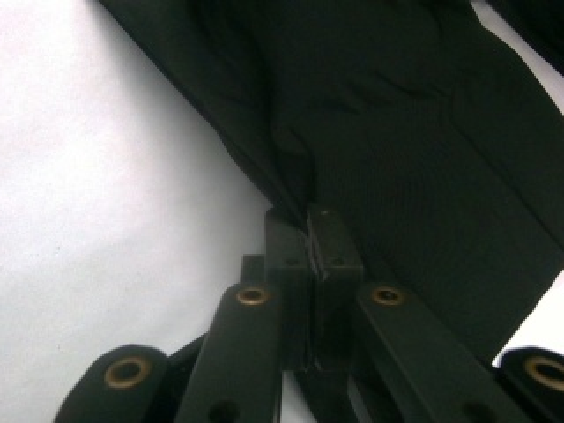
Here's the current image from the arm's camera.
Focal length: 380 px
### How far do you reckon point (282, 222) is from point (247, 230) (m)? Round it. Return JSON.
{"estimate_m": 0.02}

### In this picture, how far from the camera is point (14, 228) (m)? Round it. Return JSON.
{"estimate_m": 0.10}

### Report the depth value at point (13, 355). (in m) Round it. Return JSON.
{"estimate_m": 0.09}

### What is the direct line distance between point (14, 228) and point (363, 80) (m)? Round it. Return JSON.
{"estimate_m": 0.13}

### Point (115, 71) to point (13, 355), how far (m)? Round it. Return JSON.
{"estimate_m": 0.09}

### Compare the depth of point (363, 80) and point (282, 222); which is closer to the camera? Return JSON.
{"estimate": "point (282, 222)"}

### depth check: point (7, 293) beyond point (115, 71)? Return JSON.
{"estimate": false}

